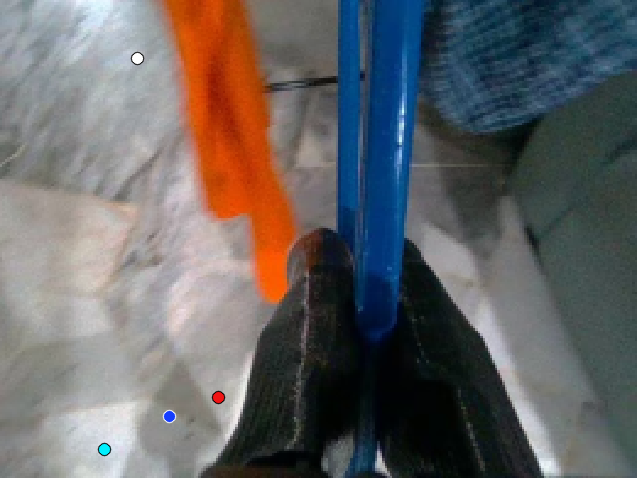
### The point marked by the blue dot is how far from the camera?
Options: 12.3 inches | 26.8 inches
26.8 inches

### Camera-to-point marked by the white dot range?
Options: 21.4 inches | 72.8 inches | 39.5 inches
39.5 inches

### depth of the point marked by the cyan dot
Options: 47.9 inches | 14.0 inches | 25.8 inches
25.8 inches

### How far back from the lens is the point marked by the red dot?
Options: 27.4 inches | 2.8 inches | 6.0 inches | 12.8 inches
27.4 inches

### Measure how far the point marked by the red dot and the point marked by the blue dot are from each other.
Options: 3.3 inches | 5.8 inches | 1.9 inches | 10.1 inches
3.3 inches

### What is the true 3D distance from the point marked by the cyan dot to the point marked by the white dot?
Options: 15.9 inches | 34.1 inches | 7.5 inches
34.1 inches

